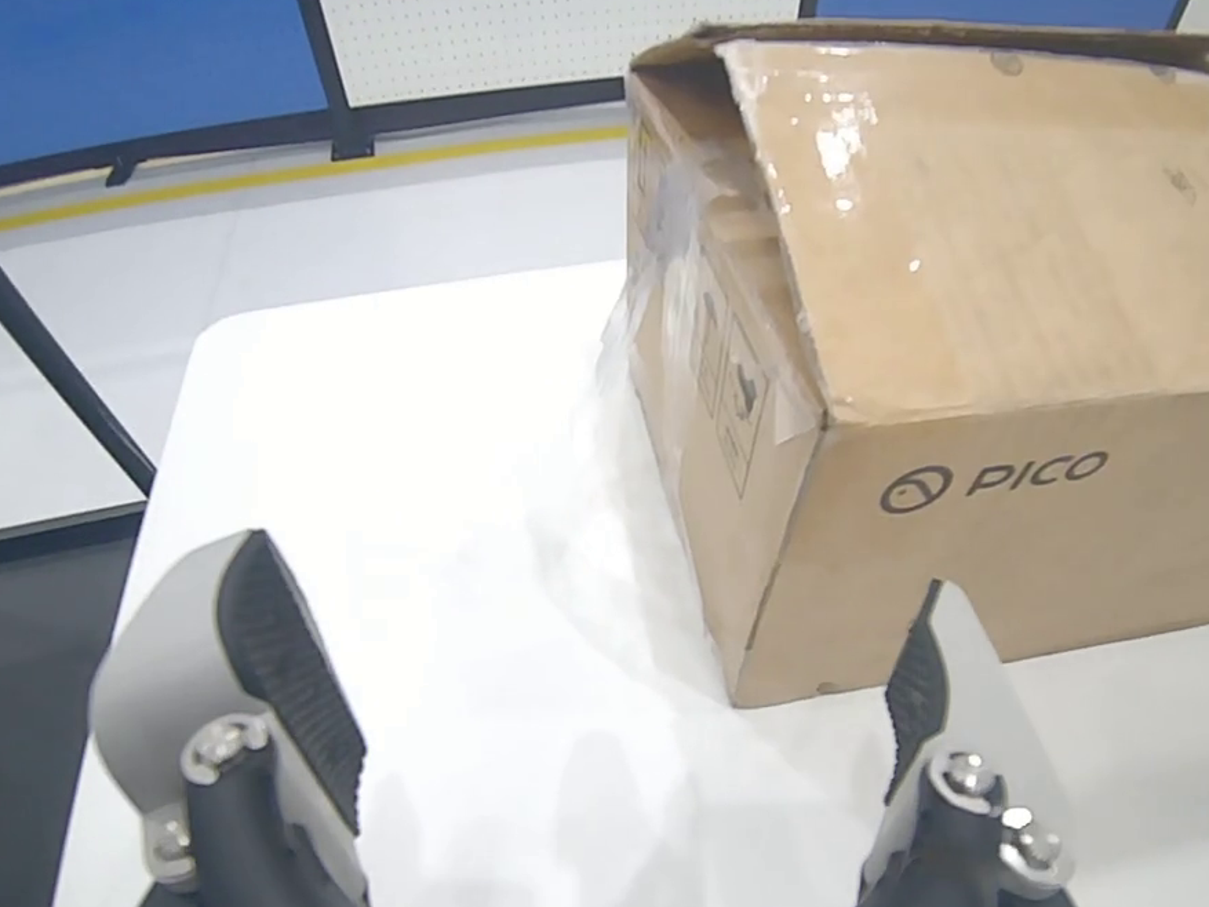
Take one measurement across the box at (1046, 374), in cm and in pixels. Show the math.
Physical size ≈ 22.1 cm
Endpoints: (1046, 53), (1046, 654)
Apparent size = 654 - 53 = 601 px
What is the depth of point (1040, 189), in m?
0.176
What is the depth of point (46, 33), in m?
1.562
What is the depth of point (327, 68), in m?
1.846
